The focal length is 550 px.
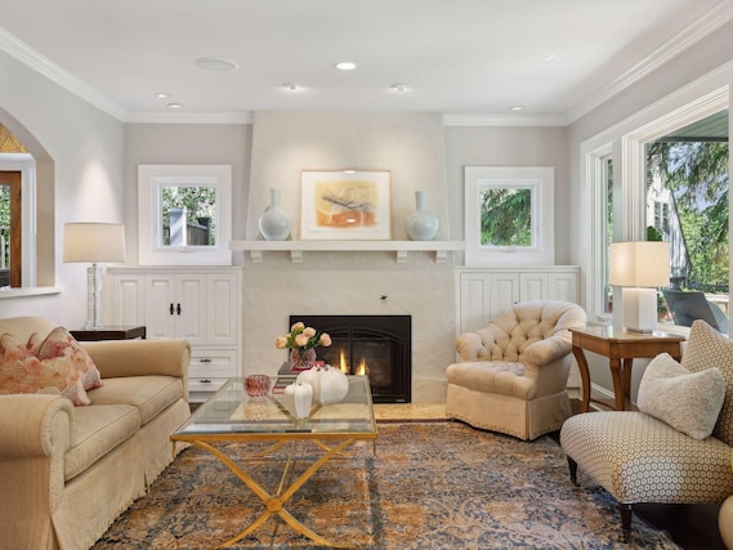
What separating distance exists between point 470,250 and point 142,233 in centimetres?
306

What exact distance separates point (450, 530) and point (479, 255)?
10.3ft

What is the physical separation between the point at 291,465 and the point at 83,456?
4.07 feet

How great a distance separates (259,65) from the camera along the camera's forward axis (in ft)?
12.7

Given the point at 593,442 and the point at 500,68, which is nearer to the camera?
the point at 593,442

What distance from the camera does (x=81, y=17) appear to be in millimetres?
3109

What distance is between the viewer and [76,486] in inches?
87.6

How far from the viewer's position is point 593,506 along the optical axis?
2678 millimetres

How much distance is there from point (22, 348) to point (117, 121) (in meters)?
2.96

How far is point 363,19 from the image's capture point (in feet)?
10.3

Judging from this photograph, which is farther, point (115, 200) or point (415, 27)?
point (115, 200)

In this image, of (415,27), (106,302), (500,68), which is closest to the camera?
(415,27)

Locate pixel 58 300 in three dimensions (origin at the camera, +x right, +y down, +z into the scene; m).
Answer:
(-2.24, 0.19, 4.06)

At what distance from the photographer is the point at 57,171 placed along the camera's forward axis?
4013mm

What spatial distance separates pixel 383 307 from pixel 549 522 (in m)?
2.69

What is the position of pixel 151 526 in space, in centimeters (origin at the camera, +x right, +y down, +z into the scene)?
(-97, 114, 252)

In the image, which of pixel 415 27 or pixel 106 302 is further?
pixel 106 302

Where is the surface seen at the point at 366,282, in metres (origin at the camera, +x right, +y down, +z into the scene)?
(0.00, 0.07, 4.97)

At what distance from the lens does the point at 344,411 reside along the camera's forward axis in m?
2.62

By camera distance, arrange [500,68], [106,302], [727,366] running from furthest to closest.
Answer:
[106,302] → [500,68] → [727,366]

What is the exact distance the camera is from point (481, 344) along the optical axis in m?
4.43

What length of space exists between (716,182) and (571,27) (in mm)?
1277

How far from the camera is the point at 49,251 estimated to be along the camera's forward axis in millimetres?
4002
